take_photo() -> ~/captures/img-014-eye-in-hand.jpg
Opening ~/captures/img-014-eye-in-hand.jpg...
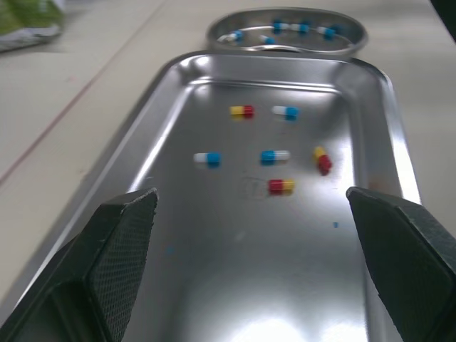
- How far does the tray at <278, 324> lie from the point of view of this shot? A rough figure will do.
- From the lens, the tray at <278, 324> is about 6 in away.
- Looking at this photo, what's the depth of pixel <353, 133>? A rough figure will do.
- Pixel <353, 133> is at a depth of 9 in.
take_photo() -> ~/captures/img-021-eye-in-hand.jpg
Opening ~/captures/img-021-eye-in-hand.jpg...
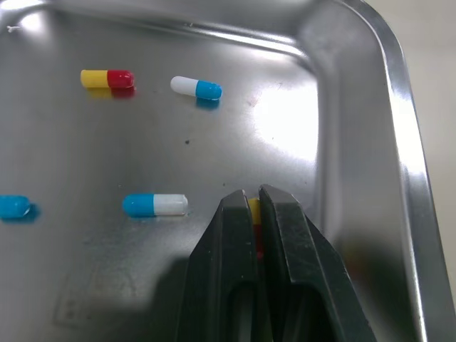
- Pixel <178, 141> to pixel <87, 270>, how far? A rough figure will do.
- From pixel <178, 141> to pixel <87, 270> it is 2 in.
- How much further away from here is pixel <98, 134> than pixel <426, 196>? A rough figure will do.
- How much farther pixel <98, 134> is than pixel <426, 196> from the camera: 1 in.
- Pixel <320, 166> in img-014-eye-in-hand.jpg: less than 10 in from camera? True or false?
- true
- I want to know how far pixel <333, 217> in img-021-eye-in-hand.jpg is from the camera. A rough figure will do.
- The range from the camera to pixel <333, 217> in img-021-eye-in-hand.jpg is 4 in.
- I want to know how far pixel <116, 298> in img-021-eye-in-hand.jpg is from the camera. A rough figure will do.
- The estimated depth of pixel <116, 298> in img-021-eye-in-hand.jpg from the camera is 3 in.
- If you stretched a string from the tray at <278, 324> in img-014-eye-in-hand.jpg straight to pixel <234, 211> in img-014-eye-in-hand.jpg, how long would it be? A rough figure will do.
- The distance of the tray at <278, 324> in img-014-eye-in-hand.jpg from pixel <234, 211> in img-014-eye-in-hand.jpg is about 3 in.
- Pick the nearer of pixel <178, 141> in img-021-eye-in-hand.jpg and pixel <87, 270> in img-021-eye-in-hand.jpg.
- Comparing how far pixel <178, 141> in img-021-eye-in-hand.jpg and pixel <87, 270> in img-021-eye-in-hand.jpg are from the camera, the nearer is pixel <87, 270> in img-021-eye-in-hand.jpg.
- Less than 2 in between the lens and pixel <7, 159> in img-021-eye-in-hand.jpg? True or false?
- false
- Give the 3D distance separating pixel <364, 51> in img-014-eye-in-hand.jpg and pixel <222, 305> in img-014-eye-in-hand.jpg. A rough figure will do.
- The straight-line distance between pixel <364, 51> in img-014-eye-in-hand.jpg and pixel <222, 305> in img-014-eye-in-hand.jpg is 12 in.
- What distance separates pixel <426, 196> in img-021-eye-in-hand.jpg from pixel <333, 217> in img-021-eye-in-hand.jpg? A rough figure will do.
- Measured in 3D, the distance from pixel <426, 196> in img-021-eye-in-hand.jpg to pixel <333, 217> in img-021-eye-in-hand.jpg is 1 in.
